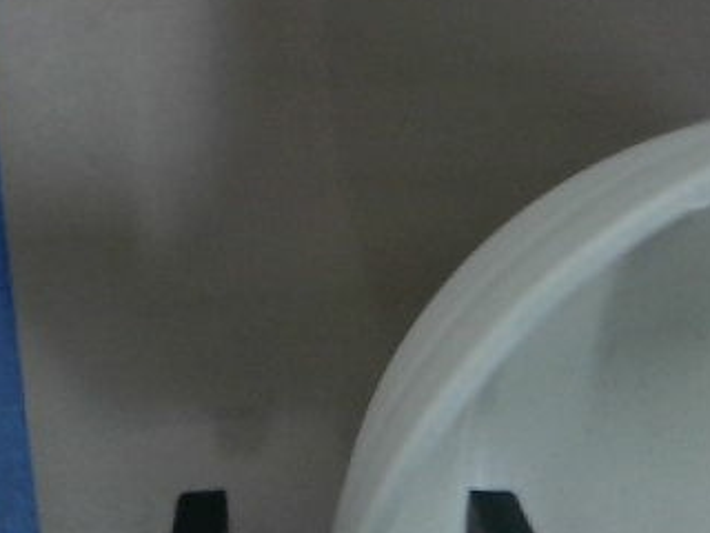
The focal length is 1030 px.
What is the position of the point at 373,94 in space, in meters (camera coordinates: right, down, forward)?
(0.003, -0.030, 0.177)

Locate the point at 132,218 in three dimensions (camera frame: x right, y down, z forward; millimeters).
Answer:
(-39, -8, 177)

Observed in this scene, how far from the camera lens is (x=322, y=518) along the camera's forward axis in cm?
20.1

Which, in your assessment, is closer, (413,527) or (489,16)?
(489,16)

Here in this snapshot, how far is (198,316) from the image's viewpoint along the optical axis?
0.18 meters

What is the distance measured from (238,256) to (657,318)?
3.14 inches

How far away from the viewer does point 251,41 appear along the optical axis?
0.560 ft

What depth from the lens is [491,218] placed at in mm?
188

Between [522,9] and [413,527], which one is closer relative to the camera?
[522,9]

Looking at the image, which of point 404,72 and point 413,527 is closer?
point 404,72

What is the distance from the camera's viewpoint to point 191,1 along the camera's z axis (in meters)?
0.17

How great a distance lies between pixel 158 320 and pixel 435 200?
5.4cm

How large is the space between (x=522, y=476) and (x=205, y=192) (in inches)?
3.26

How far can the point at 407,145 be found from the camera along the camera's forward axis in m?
0.18

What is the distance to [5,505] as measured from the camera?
189 mm

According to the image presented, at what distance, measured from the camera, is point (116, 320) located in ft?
0.60

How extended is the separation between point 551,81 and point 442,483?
77 mm

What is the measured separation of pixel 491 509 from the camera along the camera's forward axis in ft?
0.50

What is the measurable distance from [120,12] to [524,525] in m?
0.10

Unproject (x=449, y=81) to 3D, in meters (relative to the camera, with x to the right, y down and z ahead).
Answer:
(0.016, -0.032, 0.179)
